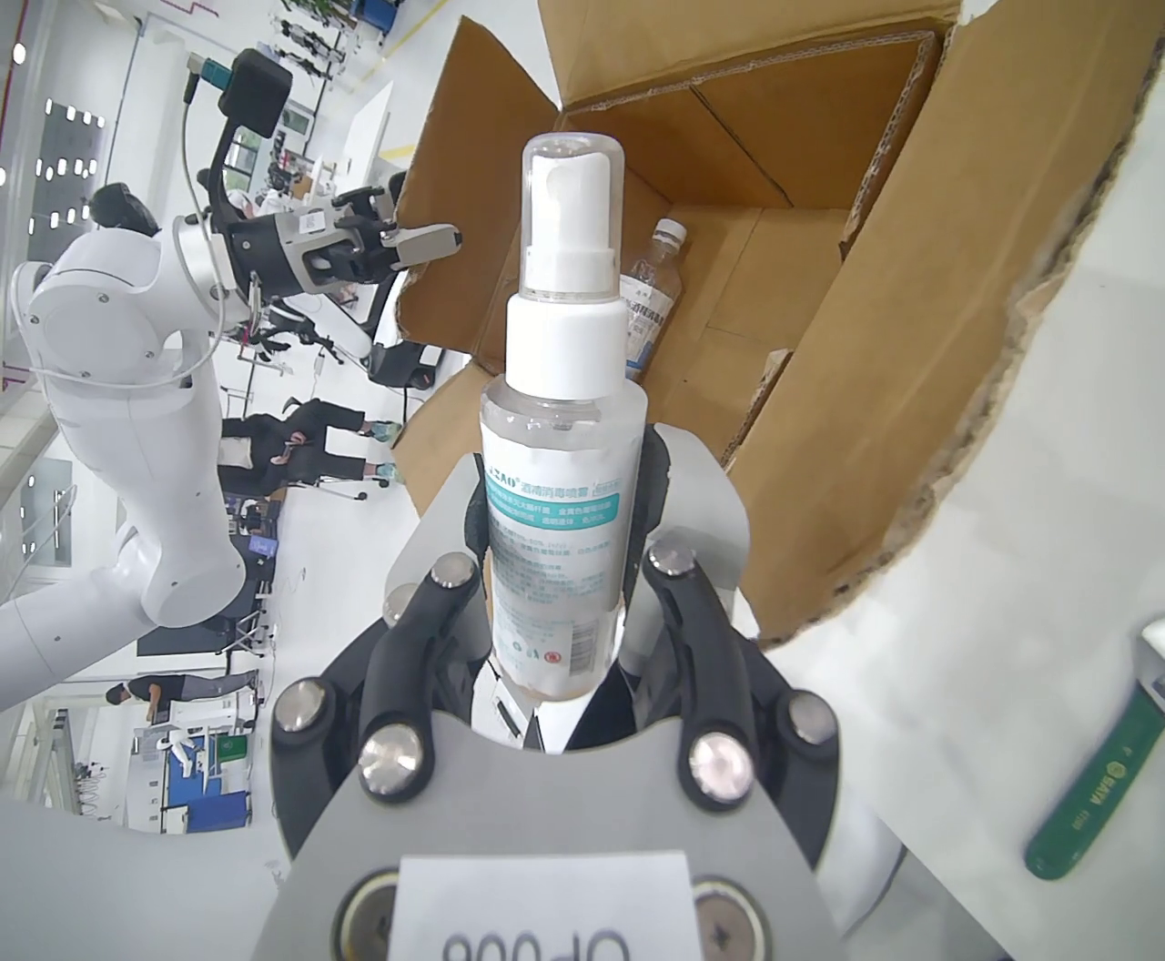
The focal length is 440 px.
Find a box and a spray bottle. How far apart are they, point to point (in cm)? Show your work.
Box: pixel (728, 136), depth: about 29.1 cm
Spray bottle: pixel (555, 438), depth: about 9.3 cm
Gap in the image plane: about 24.9 cm
Depth gap = 29.1 - 9.3 = 19.8 cm
Distance = sqrt(gap in the image plane^2 + depth gap^2) = sqrt(24.9^2 + 19.8^2) = 31.8 cm
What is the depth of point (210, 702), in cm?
426.4
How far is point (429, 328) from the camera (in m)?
0.341
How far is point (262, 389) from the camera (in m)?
4.652
